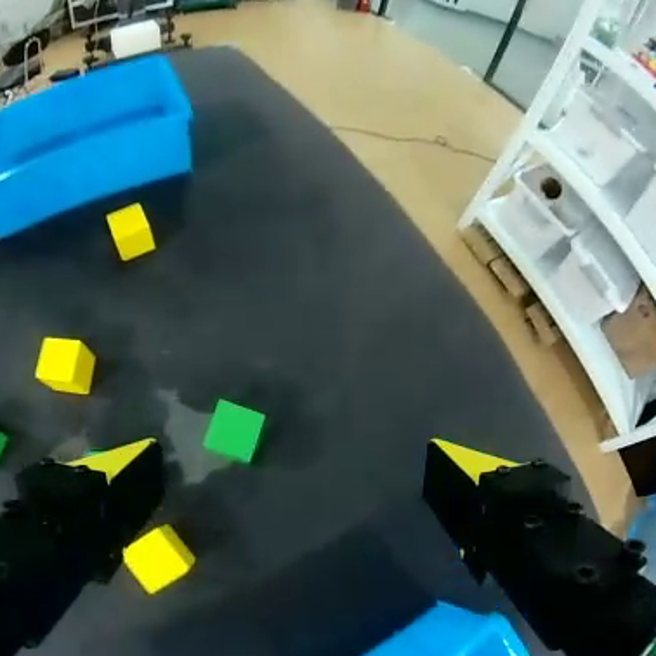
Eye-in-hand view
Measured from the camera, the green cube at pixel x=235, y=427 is 20.3 cm away.
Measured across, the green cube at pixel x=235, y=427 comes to 3.1 cm.
